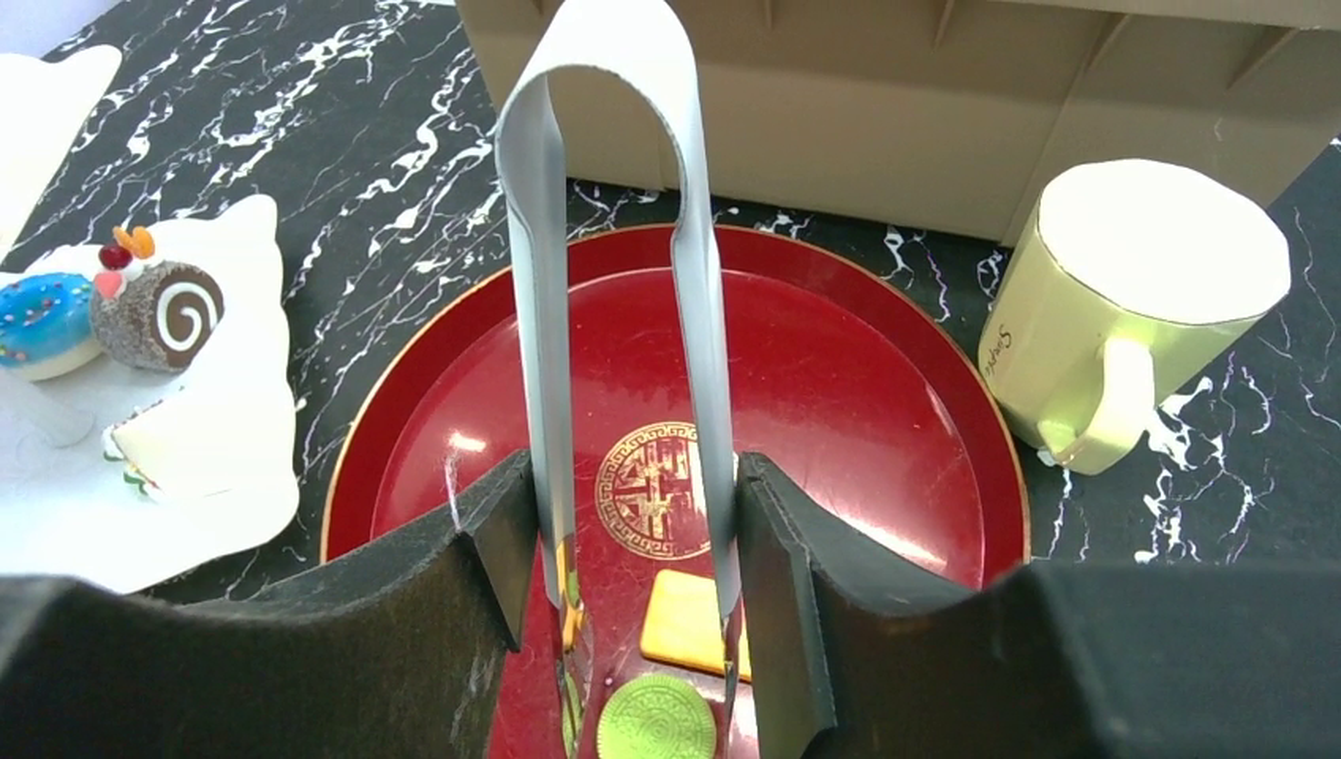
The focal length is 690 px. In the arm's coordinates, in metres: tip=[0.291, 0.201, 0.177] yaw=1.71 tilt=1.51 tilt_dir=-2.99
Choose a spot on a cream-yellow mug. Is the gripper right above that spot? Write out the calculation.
Cream-yellow mug: pixel (1147, 272)
Going straight down, the gripper lands at: (682, 654)
Offset right in the image ≈ 0.171 m
Offset up in the image ≈ 0.097 m
Image right, in the arm's axes = (cos(yaw), sin(yaw)) = (cos(1.71), sin(1.71)) = (-0.139, 0.990)
Image up, in the arm's axes = (-sin(yaw), cos(yaw)) = (-0.990, -0.139)
Move = offset right * image right + offset up * image up = 0.171 * (-0.139, 0.990) + 0.097 * (-0.990, -0.139) = (-0.120, 0.156) m
Goal = tip + move = (0.291, 0.201) + (-0.120, 0.156) = (0.171, 0.357) m
Length of the move = sqrt((-0.120)^2 + 0.156^2) = 0.197 m
Lined up (within 0.02 m)? 0.197 >= 0.02, so no
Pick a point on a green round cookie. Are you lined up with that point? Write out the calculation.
Green round cookie: pixel (653, 726)
Going straight down, the gripper lands at: (682, 654)
Offset right in the image ≈ -0.011 m
Offset up in the image ≈ -0.026 m
Image right, in the arm's axes = (cos(yaw), sin(yaw)) = (cos(1.71), sin(1.71)) = (-0.139, 0.990)
Image up, in the arm's axes = (-sin(yaw), cos(yaw)) = (-0.990, -0.139)
Move = offset right * image right + offset up * image up = -0.011 * (-0.139, 0.990) + (-0.026) * (-0.990, -0.139) = (0.027, -0.007) m
Goal = tip + move = (0.291, 0.201) + (0.027, -0.007) = (0.318, 0.194) m
Length of the move = sqrt(0.027^2 + (-0.007)^2) = 0.028 m
Lined up (within 0.02 m)? 0.028 >= 0.02, so no
